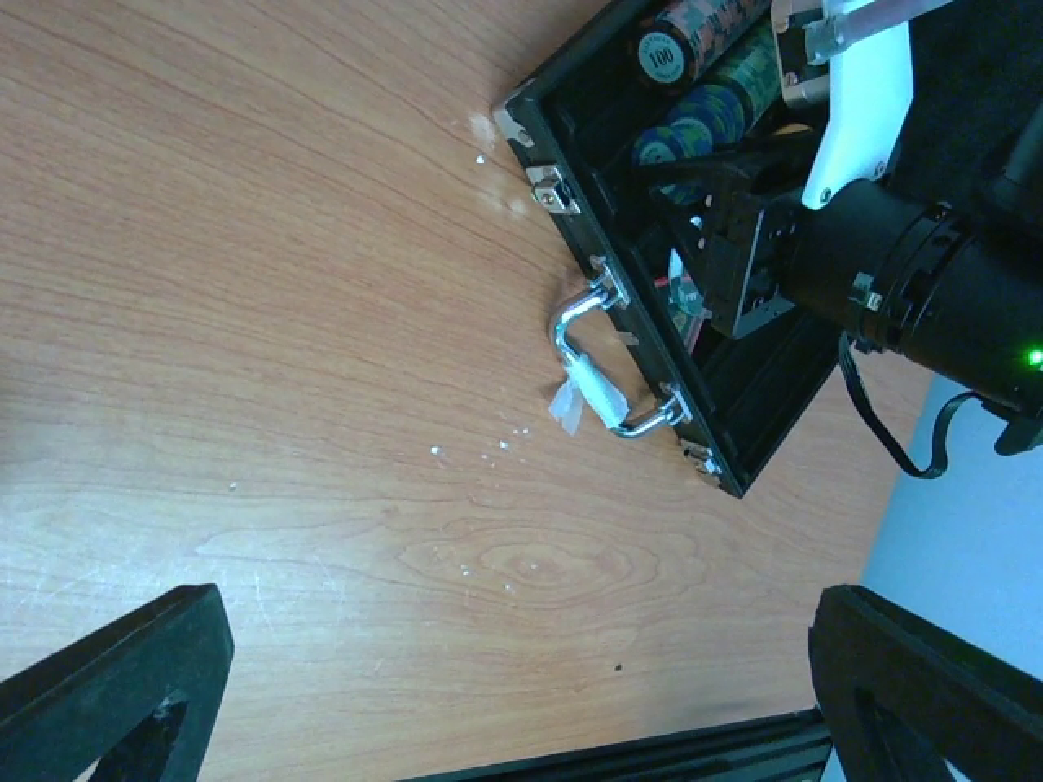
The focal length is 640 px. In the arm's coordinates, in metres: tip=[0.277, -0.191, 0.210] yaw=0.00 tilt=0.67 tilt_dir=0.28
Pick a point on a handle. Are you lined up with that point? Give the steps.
Handle: at (603, 294)
Spot straight below the gripper: (211, 378)
Error right in the image ≈ 0.183 m
Error up in the image ≈ 0.023 m
Image right, in the arm's axes = (cos(yaw), sin(yaw)) = (cos(0.00), sin(0.00)) = (1.000, 0.000)
Image up, in the arm's axes = (-sin(yaw), cos(yaw)) = (0.000, 1.000)
Move = error right × image right + error up × image up = 0.183 × (1.000, 0.000) + 0.023 × (0.000, 1.000) = (0.183, 0.023) m
Goal = tip + move = (0.277, -0.191) + (0.183, 0.023) = (0.460, -0.168) m
Length of the move = √(0.183² + 0.023²) = 0.184 m
Lined up (within 0.02 m)? 0.184 ≥ 0.02, so no
